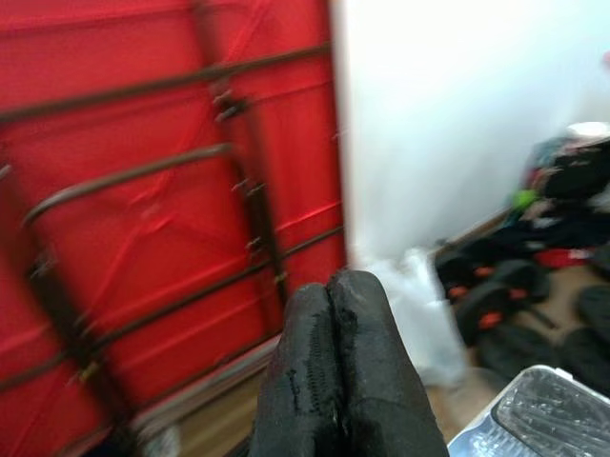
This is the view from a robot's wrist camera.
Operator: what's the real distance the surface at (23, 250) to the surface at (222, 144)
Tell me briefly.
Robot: 331 mm
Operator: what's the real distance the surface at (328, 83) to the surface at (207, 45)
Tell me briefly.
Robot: 258 mm
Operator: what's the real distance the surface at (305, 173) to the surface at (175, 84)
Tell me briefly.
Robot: 318 mm
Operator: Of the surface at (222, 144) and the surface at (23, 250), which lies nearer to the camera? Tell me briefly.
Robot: The surface at (23, 250) is the nearer one.
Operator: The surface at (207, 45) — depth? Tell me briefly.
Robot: I'd say 596 mm.
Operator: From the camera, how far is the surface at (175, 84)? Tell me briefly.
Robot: Depth: 592 mm.
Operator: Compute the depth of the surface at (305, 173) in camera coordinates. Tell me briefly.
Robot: It's 818 mm away.
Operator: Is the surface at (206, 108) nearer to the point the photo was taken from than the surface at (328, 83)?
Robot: Yes
